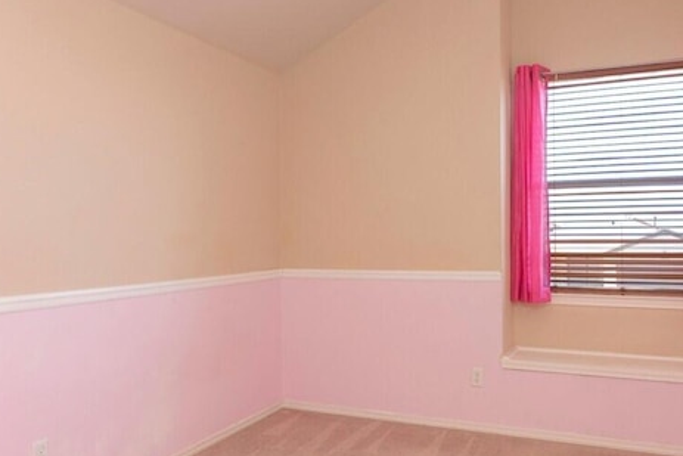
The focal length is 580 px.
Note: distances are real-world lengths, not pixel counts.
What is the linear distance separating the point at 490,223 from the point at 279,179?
1.51 metres

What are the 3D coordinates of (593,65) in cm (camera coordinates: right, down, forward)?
(160, -103, 360)

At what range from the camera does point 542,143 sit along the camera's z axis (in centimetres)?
361

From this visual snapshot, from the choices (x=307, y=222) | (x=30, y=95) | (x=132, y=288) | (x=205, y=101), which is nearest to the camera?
(x=30, y=95)

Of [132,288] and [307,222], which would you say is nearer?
[132,288]

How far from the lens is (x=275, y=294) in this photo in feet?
13.2

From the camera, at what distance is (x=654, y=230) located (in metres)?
3.45

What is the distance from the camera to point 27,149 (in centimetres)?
243

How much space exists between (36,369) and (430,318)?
2161 millimetres

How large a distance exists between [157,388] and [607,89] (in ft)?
10.4

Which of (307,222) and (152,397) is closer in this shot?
(152,397)

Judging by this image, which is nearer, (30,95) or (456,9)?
(30,95)

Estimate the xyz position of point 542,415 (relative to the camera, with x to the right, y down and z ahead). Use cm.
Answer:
(119, 111, 335)

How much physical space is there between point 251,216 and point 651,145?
2.53 meters

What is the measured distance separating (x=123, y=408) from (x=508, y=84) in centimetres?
290

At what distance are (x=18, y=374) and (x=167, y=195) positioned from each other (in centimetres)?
113

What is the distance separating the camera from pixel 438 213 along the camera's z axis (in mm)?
3614

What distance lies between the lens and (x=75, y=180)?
2.64 m

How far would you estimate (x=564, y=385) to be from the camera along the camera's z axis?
3296 millimetres

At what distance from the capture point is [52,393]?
8.21ft

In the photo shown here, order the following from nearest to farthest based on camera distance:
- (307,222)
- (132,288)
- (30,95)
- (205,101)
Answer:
(30,95), (132,288), (205,101), (307,222)

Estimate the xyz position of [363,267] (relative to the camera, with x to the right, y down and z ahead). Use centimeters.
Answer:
(15, 26, 385)

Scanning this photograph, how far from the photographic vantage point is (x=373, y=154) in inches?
150
